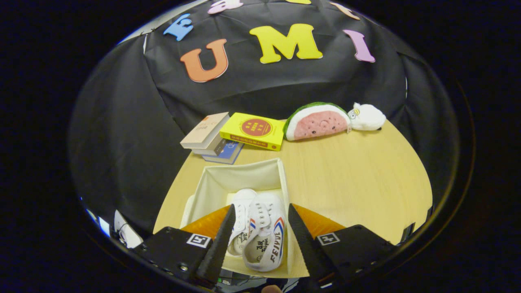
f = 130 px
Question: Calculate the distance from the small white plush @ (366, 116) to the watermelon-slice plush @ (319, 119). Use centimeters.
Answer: Just about 23.9 cm.

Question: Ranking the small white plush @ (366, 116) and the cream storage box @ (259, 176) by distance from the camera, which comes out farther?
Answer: That's the small white plush.

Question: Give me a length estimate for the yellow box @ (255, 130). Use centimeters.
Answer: About 26.9 cm.

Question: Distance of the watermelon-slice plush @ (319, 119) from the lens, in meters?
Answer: About 0.470 m.

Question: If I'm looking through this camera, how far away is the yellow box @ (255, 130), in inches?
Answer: Approximately 21.8 in.

